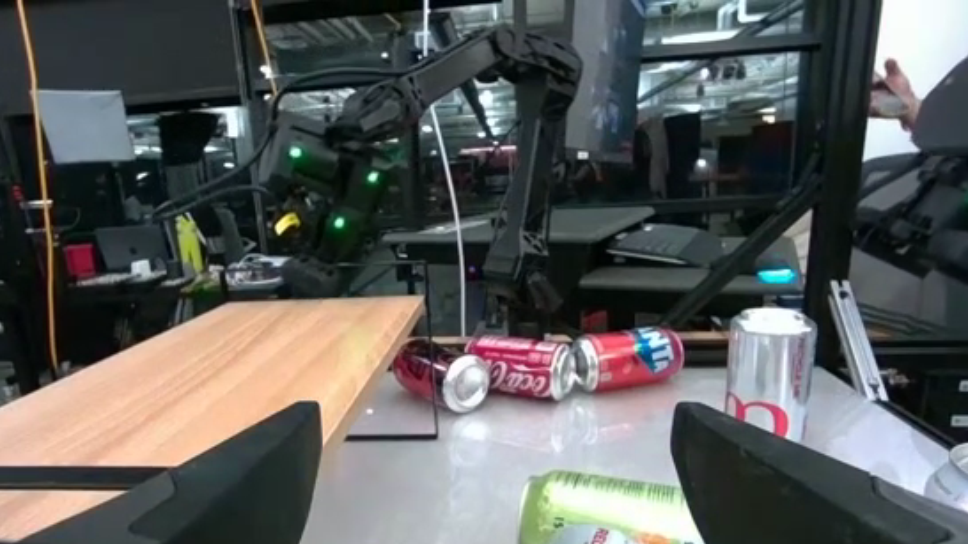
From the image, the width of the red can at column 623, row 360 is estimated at 62 mm.
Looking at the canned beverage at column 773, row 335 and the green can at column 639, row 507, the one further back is the canned beverage.
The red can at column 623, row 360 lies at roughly 657 mm from the camera.
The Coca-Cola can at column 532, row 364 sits 642 mm from the camera.
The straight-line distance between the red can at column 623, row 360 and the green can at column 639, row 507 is 341 mm.
